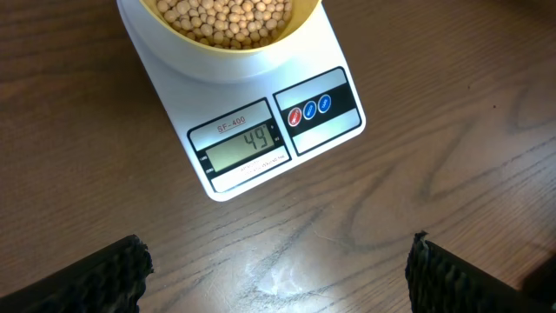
The gap from the gripper tips to the pale yellow bowl at (296, 21) is around fifteen centimetres.
The gap from the gripper tips to the white scale at (263, 109) is around fifteen centimetres.
